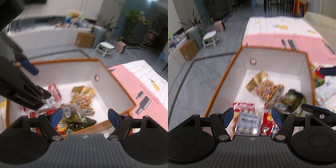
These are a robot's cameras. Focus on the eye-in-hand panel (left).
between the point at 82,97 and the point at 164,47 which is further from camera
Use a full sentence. Comparing the point at 164,47 and the point at 82,97, the more distant object is the point at 164,47.
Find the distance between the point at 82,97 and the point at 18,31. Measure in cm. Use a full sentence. The point at 82,97 and the point at 18,31 sit about 138.2 centimetres from each other.
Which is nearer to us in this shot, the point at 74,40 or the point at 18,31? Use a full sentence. The point at 74,40 and the point at 18,31 differ in depth, and the closer of them is the point at 18,31.
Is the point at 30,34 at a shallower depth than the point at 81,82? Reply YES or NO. NO
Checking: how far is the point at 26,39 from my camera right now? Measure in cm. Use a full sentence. Seen from the camera, the point at 26,39 lies at a depth of 108.4 centimetres.
